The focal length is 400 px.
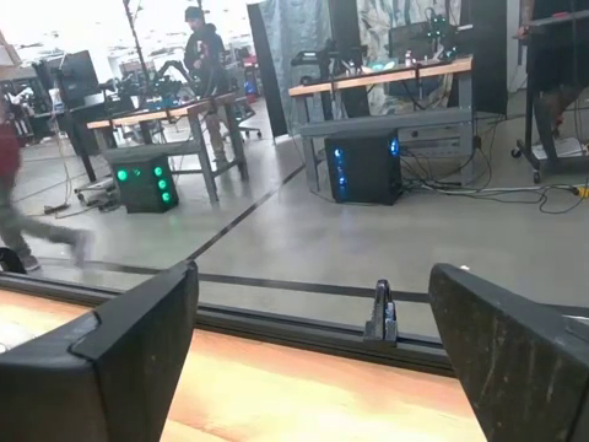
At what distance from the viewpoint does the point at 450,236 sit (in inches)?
90.83

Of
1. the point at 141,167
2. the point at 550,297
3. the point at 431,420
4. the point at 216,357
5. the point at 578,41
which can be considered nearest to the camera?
the point at 431,420

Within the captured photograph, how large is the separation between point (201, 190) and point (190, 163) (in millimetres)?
638

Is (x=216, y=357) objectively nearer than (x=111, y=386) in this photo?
No

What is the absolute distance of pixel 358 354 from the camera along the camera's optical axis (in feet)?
1.07

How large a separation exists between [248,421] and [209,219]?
2.96 m

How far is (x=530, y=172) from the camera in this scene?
9.761 ft

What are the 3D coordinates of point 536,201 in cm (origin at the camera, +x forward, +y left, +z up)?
(253.1, -151.8, 11.9)

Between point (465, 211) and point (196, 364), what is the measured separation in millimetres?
2521

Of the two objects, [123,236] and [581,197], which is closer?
[581,197]

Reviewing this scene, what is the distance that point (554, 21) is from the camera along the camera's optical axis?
2.33 metres

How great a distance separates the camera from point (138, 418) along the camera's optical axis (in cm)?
7.2

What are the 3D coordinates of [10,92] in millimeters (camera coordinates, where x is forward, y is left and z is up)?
(3958, 2923, 1318)

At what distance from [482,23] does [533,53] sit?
944 millimetres

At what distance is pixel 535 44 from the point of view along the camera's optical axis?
2453mm

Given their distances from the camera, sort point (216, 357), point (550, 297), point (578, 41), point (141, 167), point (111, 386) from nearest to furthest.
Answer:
point (111, 386) < point (216, 357) < point (550, 297) < point (578, 41) < point (141, 167)

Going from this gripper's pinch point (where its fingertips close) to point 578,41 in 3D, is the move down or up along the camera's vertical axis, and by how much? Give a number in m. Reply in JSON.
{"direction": "up", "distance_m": 1.075}

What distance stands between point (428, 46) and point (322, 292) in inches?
72.37

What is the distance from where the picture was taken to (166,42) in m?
3.89

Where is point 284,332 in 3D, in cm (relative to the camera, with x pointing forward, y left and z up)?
(35.5, 1.0, -9.9)

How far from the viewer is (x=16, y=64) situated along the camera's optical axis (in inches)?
11.64

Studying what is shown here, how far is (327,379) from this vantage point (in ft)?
1.03

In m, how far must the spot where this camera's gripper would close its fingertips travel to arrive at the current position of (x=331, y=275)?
2.04

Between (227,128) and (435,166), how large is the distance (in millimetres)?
1976

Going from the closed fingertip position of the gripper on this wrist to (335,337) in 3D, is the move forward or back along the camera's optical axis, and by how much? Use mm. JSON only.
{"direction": "forward", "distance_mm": 222}

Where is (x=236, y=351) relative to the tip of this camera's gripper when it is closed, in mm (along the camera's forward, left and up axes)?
(252, 61, -101)

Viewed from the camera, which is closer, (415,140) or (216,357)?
(216,357)
